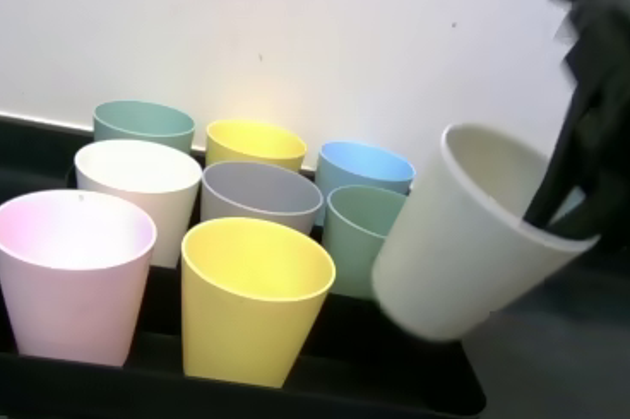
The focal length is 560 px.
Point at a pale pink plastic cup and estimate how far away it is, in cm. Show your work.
Pixel: (71, 236)
Edge pixels: (55, 358), (77, 190)
Size in the image = √((77 − 55)² + (358 − 190)²) = 169 px
Actual size ≈ 8.9 cm
Depth = focal length × actual size ÷ size in the image = 560 × 8.9 ÷ 169 = 29.5 cm
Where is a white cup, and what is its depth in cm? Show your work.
Pixel: (466, 257)
Edge pixels: (422, 173), (511, 302)
Size in the image = √((511 − 422)² + (302 − 173)²) = 157 px
Actual size ≈ 7.3 cm
Depth = focal length × actual size ÷ size in the image = 560 × 7.3 ÷ 157 = 26.0 cm
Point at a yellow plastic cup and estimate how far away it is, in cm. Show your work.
Pixel: (257, 267)
Edge pixels: (242, 382), (263, 221)
Size in the image = √((263 − 242)² + (382 − 221)²) = 162 px
Actual size ≈ 8.9 cm
Depth = focal length × actual size ÷ size in the image = 560 × 8.9 ÷ 162 = 30.8 cm
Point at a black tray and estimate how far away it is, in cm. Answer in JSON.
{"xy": [398, 375], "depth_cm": 35.8}
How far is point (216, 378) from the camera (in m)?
0.284
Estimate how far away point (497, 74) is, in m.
0.469
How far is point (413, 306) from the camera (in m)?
0.278
